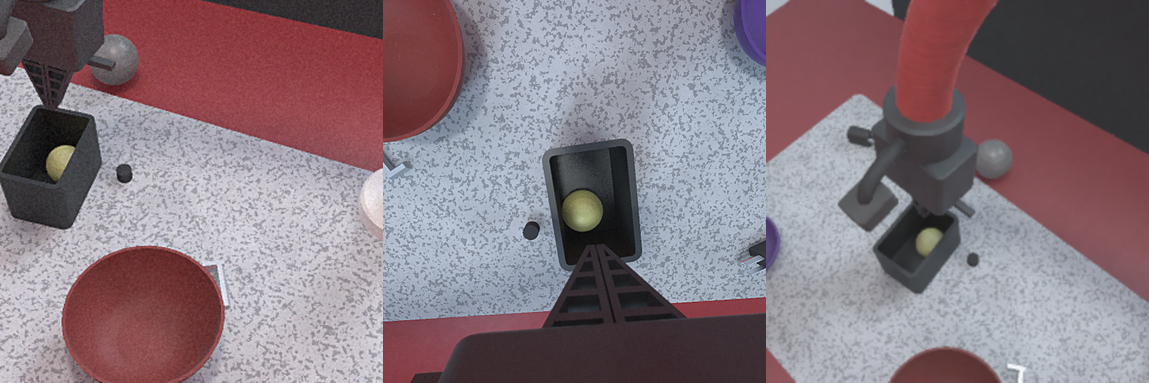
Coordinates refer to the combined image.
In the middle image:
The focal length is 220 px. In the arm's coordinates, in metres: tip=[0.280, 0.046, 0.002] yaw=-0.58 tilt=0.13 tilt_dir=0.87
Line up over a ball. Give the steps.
Ball: pixel (582, 210)
Spot straight below the gripper: (585, 220)
Gap right in the image: about -0.003 m
Gap up in the image: about 0.009 m
Image right, in the arm's axes = (cos(yaw), sin(yaw)) = (cos(-0.58), sin(-0.58)) = (0.836, -0.548)
Image up, in the arm's axes = (-sin(yaw), cos(yaw)) = (0.548, 0.836)
Move = gap right * image right + gap up * image up = -0.003 * (0.836, -0.548) + 0.009 * (0.548, 0.836) = (0.002, 0.009) m
Target = tip + move = (0.280, 0.046) + (0.002, 0.009) = (0.282, 0.055) m
Length of the move = sqrt(0.002^2 + 0.009^2) = 0.009 m
Already lined up (within 0.02 m)? 0.009 < 0.02, so yes
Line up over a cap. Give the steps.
Cap: pixel (530, 230)
Spot straight below the gripper: (585, 220)
Gap right in the image: about -0.054 m
Gap up in the image: about -0.018 m
Image right, in the arm's axes = (cos(yaw), sin(yaw)) = (cos(-0.58), sin(-0.58)) = (0.836, -0.548)
Image up, in the arm's axes = (-sin(yaw), cos(yaw)) = (0.548, 0.836)
Move = gap right * image right + gap up * image up = -0.054 * (0.836, -0.548) + (-0.018) * (0.548, 0.836) = (-0.055, 0.015) m
Target = tip + move = (0.280, 0.046) + (-0.055, 0.015) = (0.225, 0.061) m
Length of the move = sqrt((-0.055)^2 + 0.015^2) = 0.057 m
Already lined up (within 0.02 m)? 0.057 >= 0.02, so no
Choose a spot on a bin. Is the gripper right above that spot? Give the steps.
Bin: pixel (608, 185)
Spot straight below the gripper: (585, 220)
Gap right in the image: about 0.028 m
Gap up in the image: about 0.022 m
Image right, in the arm's axes = (cos(yaw), sin(yaw)) = (cos(-0.58), sin(-0.58)) = (0.836, -0.548)
Image up, in the arm's axes = (-sin(yaw), cos(yaw)) = (0.548, 0.836)
Move = gap right * image right + gap up * image up = 0.028 * (0.836, -0.548) + 0.022 * (0.548, 0.836) = (0.035, 0.003) m
Target = tip + move = (0.280, 0.046) + (0.035, 0.003) = (0.315, 0.049) m
Length of the move = sqrt(0.035^2 + 0.003^2) = 0.035 m
Lined up (within 0.02 m)? 0.035 >= 0.02, so no
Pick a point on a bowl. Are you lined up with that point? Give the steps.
Bowl: pixel (420, 66)
Spot straight below the gripper: (585, 220)
Gap right in the image: about -0.141 m
Gap up in the image: about 0.144 m
Image right, in the arm's axes = (cos(yaw), sin(yaw)) = (cos(-0.58), sin(-0.58)) = (0.836, -0.548)
Image up, in the arm's axes = (-sin(yaw), cos(yaw)) = (0.548, 0.836)
Move = gap right * image right + gap up * image up = -0.141 * (0.836, -0.548) + 0.144 * (0.548, 0.836) = (-0.039, 0.198) m
Target = tip + move = (0.280, 0.046) + (-0.039, 0.198) = (0.241, 0.244) m
Length of the move = sqrt((-0.039)^2 + 0.198^2) = 0.202 m
Lined up (within 0.02 m)? 0.202 >= 0.02, so no
